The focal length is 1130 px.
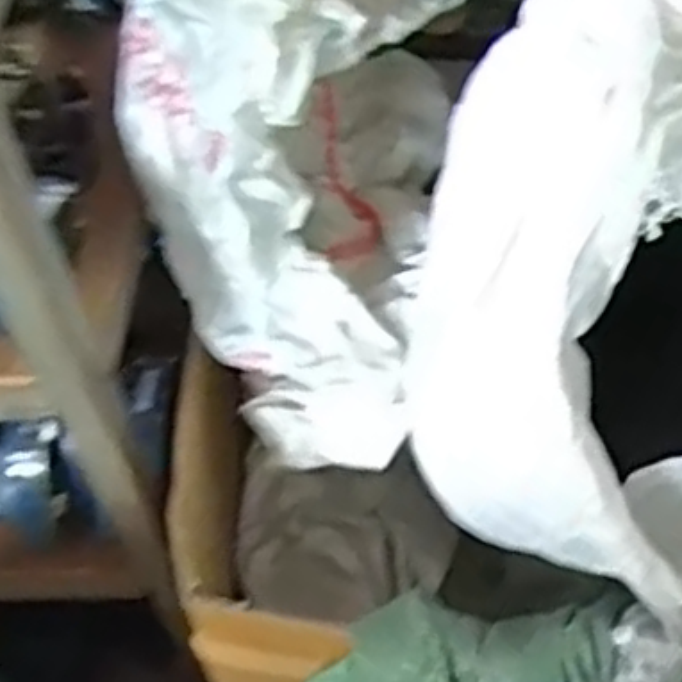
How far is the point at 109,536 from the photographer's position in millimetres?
1036

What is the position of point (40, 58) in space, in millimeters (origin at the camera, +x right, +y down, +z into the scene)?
(-277, -262, 1071)

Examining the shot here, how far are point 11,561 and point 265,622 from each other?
328 mm

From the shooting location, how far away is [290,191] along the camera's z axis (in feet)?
2.866

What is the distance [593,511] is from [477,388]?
140 millimetres

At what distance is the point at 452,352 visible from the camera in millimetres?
778

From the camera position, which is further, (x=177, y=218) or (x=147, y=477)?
(x=147, y=477)

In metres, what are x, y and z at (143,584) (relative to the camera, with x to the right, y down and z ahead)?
(-0.185, 0.230, 1.084)

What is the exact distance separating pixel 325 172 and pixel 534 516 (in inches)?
17.20

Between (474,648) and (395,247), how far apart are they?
15.39 inches

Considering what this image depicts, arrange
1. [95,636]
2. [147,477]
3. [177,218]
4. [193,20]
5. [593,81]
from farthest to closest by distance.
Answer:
[95,636] → [147,477] → [177,218] → [193,20] → [593,81]

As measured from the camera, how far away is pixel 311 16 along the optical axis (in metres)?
0.822

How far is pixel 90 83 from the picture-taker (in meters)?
1.002

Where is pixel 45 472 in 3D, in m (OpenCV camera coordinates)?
(-0.270, 0.121, 1.062)

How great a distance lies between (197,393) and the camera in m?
0.975

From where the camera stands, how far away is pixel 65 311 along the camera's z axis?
823 millimetres

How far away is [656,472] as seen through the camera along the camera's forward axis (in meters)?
0.684

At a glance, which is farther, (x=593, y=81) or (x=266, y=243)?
(x=266, y=243)

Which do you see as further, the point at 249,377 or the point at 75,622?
the point at 75,622

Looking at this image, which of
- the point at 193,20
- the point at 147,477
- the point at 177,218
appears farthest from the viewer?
the point at 147,477

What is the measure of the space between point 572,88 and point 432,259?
0.185 m

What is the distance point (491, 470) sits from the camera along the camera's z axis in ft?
2.500

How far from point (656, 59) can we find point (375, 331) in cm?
45.6
